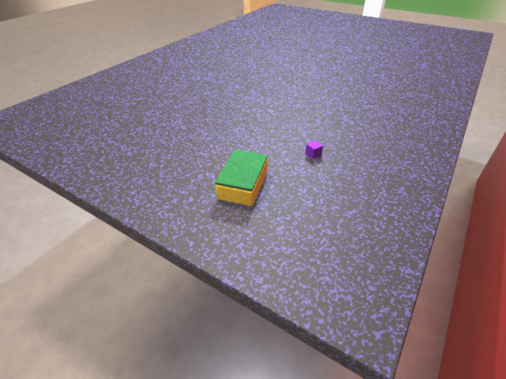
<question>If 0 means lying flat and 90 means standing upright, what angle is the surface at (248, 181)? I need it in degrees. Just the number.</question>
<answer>0</answer>
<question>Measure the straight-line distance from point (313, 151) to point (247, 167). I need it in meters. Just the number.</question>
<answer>0.149</answer>
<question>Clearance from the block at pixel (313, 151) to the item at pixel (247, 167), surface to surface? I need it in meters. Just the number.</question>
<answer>0.098</answer>
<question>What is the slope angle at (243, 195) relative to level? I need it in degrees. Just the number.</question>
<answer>89</answer>
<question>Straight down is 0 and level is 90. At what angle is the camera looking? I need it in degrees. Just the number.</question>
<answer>49</answer>
